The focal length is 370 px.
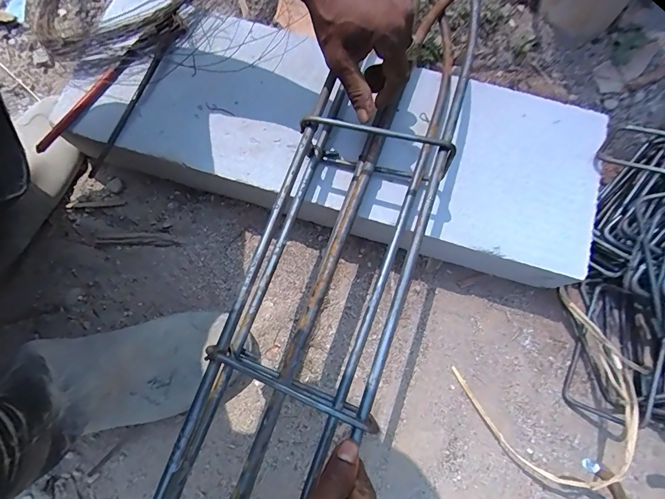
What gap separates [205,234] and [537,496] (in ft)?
1.557

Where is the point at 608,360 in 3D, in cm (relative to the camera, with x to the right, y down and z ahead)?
(28.7, 11.5, 38.4)

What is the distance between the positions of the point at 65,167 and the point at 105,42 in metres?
0.155

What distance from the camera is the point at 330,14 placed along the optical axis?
0.939 ft

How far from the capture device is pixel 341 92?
1.336ft

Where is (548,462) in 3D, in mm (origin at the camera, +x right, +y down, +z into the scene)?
(234, 230, 399)

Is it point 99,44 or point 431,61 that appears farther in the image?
point 431,61

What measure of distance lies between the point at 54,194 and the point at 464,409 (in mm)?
543

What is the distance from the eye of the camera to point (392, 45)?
0.282m

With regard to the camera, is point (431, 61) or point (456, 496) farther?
point (431, 61)

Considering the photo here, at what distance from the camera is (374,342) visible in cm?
42.8

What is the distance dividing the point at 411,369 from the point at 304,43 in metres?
0.398

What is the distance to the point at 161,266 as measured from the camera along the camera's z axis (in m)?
0.460

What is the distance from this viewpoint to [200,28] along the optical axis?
1.404 feet

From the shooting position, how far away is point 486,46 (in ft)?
1.637

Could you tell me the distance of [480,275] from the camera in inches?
17.54

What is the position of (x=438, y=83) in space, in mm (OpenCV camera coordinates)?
(118, -185, 410)

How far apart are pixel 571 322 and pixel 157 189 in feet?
1.711

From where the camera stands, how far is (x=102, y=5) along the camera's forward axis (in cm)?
52.6

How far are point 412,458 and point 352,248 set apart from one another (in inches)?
9.61
